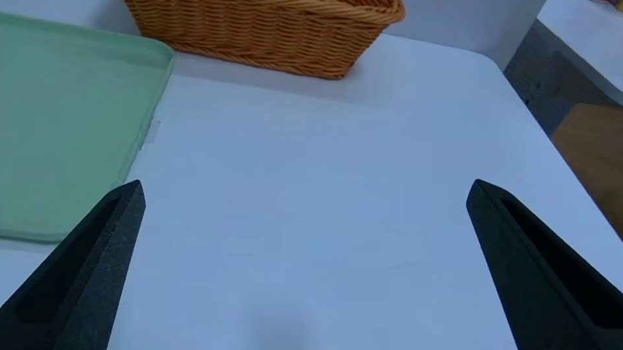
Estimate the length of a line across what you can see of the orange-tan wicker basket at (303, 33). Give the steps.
Real span ≈ 24.9 cm
Opposite edges: (138, 26), (386, 26)
Apparent span = 386 - 138 = 248 px
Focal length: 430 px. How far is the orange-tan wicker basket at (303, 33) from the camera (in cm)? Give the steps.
Distance from the camera = focal length × real span / apparent span = 430 × 24.9 / 248 = 43.2 cm
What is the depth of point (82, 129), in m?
0.34
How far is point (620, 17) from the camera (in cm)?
88.9
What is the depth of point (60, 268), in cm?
8.5
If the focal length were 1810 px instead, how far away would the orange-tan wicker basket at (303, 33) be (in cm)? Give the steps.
Distance from the camera = focal length × real span / apparent span = 1810 × 24.9 / 248 = 181.7 cm
